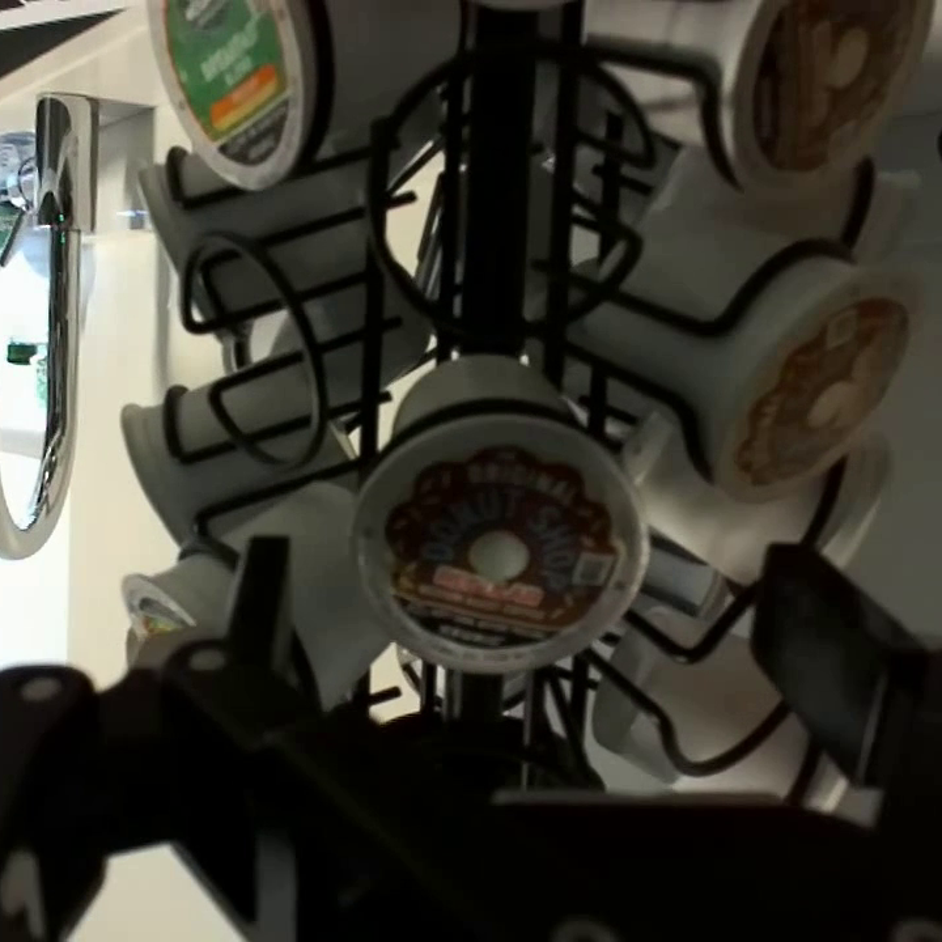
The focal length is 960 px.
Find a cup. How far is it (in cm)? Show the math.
Position in the image: (497, 538)
Edge pixels: (395, 425), (589, 643)
Size in the image = sqrt((589 - 395)^2 + (643 - 425)^2) = 292 px
Actual size: about 5.0 cm
Distance from the camera = focal length * actual size / size in the image = 960 * 5.0 / 292 = 16.4 cm
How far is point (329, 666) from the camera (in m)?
0.191
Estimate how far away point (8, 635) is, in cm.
158.8
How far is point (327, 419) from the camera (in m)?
0.223
